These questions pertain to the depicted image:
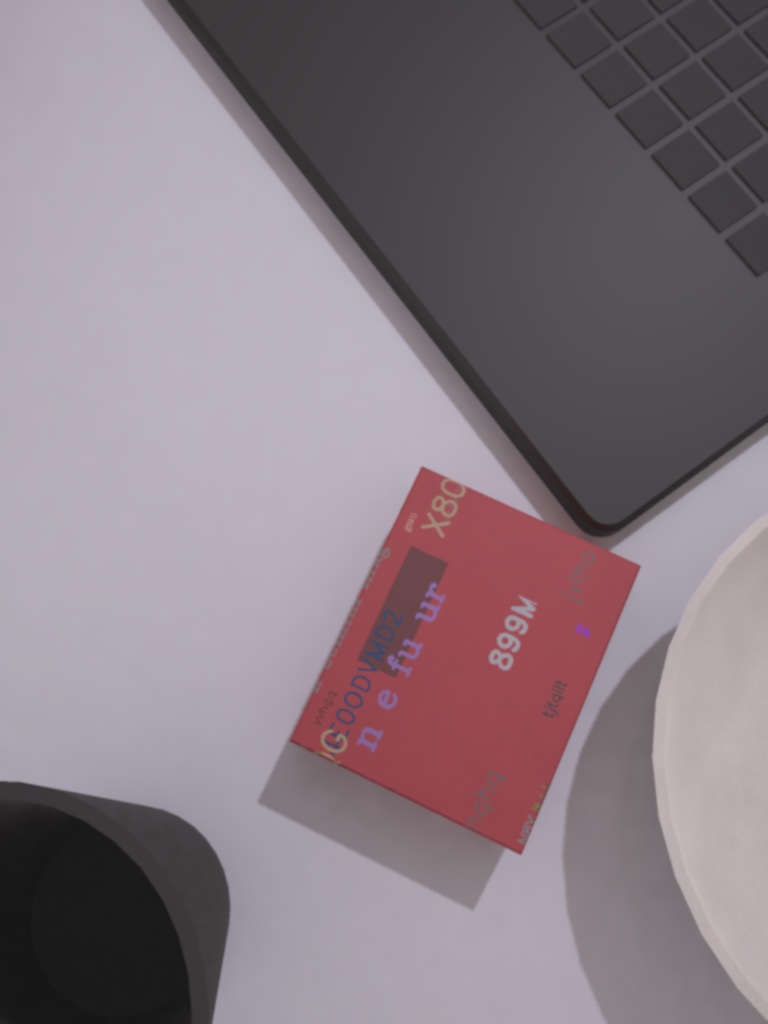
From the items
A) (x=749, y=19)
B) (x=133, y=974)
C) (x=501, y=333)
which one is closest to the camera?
(x=133, y=974)

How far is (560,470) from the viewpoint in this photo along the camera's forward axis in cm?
28.3

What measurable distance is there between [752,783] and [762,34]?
249mm

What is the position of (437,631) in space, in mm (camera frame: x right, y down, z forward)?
(15, 33, 257)

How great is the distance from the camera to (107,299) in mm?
308

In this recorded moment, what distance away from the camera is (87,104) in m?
0.325

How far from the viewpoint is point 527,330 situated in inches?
11.55

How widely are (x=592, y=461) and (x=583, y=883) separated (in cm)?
12.4

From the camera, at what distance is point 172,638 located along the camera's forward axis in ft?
0.926

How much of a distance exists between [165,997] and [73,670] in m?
0.096

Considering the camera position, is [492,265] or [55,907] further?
[492,265]

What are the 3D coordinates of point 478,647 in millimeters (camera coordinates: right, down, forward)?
(26, 37, 256)

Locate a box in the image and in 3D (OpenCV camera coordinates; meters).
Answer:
(468, 658), at (0.023, 0.040, 0.255)

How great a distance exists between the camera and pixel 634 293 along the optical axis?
0.297 m

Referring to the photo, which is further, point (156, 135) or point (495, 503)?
point (156, 135)

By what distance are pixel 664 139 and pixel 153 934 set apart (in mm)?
295

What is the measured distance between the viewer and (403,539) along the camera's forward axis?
0.262m

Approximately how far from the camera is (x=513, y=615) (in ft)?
0.846
